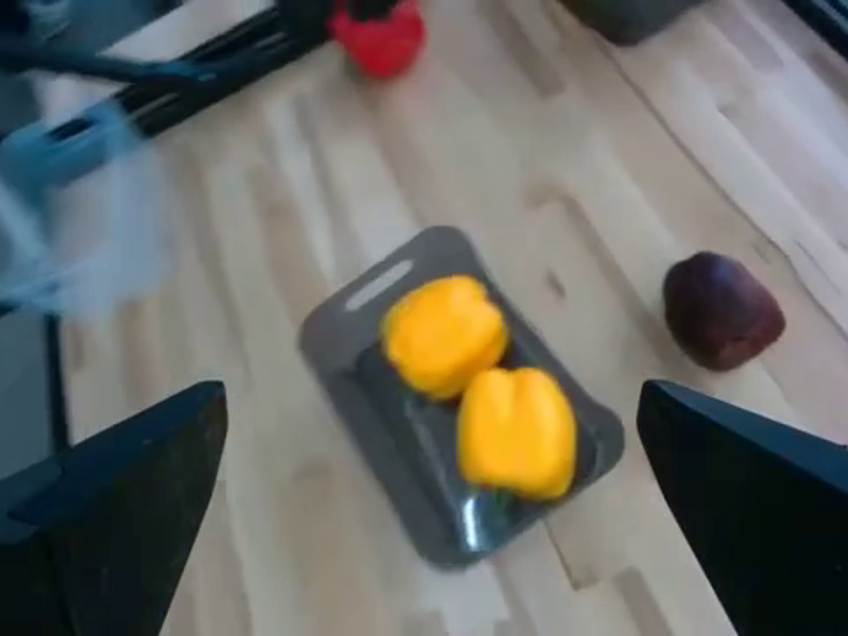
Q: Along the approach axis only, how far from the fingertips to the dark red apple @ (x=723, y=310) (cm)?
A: 23.7 cm
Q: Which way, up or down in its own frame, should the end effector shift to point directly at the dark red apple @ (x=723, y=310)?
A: down
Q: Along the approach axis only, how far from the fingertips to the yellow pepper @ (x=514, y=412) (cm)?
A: 20.9 cm
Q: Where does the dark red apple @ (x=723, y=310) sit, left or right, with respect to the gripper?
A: right
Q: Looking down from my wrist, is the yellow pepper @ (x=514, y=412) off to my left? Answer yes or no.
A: no
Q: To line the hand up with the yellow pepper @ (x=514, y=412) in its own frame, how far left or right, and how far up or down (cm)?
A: right by 6.2 cm; down by 12.0 cm
